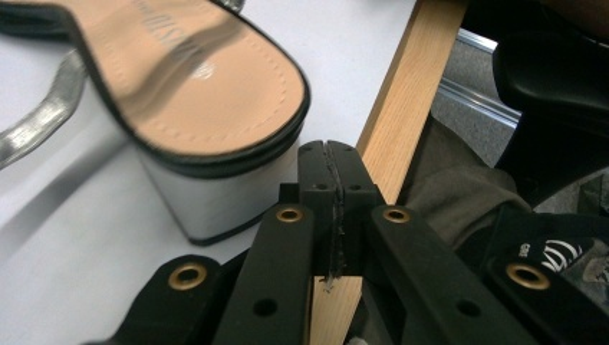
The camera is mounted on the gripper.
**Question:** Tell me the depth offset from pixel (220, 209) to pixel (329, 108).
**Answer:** 0.055m

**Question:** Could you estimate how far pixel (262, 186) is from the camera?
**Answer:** 0.098m

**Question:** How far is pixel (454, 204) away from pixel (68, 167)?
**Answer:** 0.273m

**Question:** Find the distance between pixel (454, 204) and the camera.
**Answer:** 0.273m

